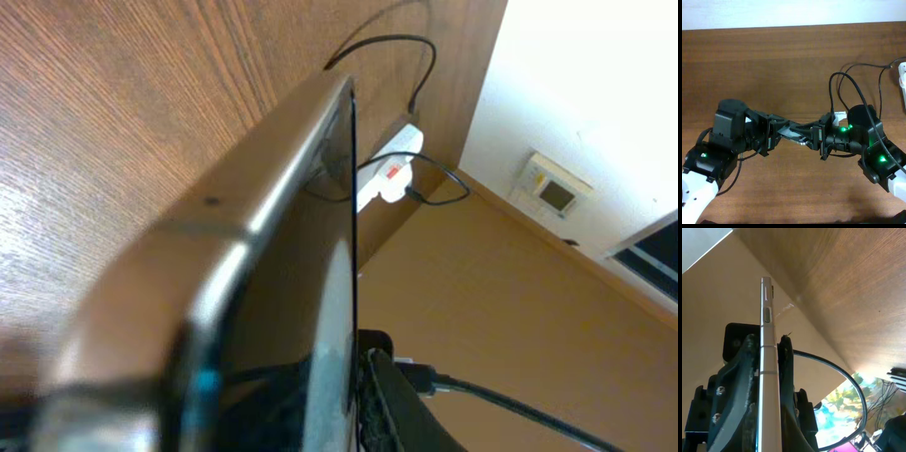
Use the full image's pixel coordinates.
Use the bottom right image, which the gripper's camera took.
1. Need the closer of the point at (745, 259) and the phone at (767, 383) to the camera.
the phone at (767, 383)
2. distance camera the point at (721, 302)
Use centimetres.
85.8 centimetres
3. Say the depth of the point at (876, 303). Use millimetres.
400 millimetres
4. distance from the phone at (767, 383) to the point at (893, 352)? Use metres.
0.475 metres
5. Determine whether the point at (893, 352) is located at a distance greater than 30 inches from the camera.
no
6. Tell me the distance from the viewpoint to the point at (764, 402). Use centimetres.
6.8 centimetres
